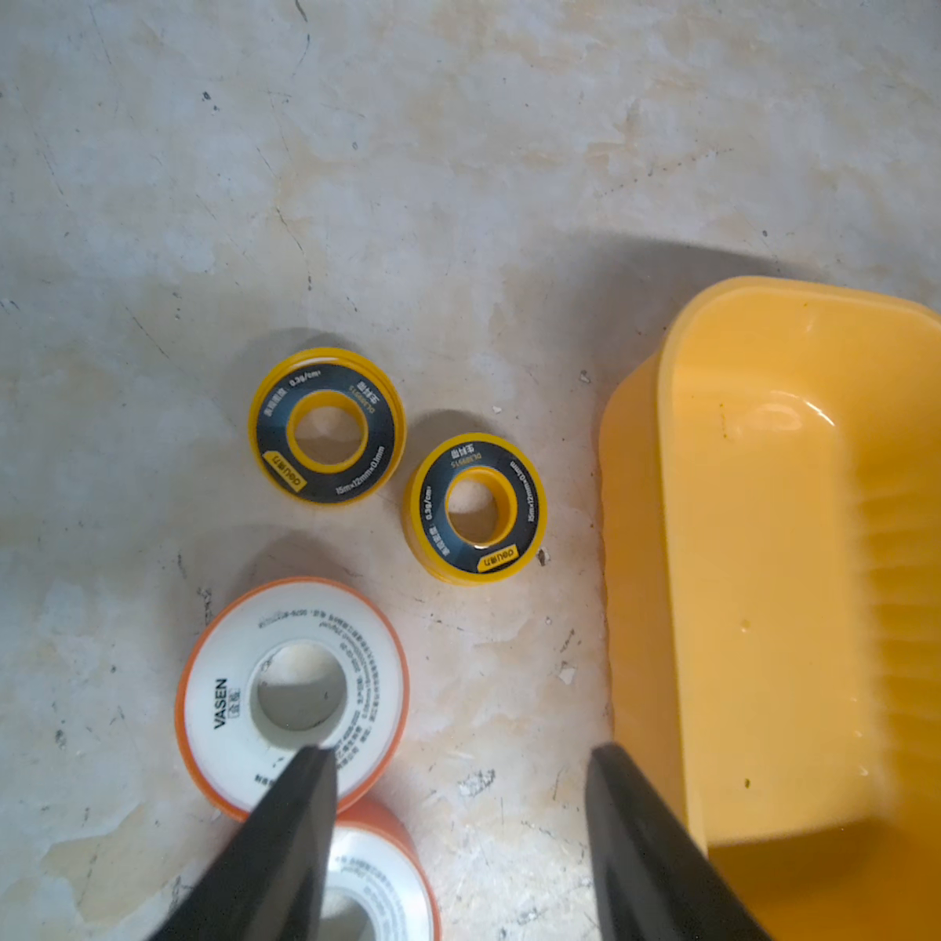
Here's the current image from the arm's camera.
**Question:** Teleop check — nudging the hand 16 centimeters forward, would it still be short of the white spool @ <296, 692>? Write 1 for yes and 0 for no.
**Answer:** 0

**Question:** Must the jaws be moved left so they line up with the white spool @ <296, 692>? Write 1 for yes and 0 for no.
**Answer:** 1

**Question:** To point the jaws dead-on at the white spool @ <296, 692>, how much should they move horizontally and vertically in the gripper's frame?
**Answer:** left by 6.5 centimeters / down by 6.6 centimeters

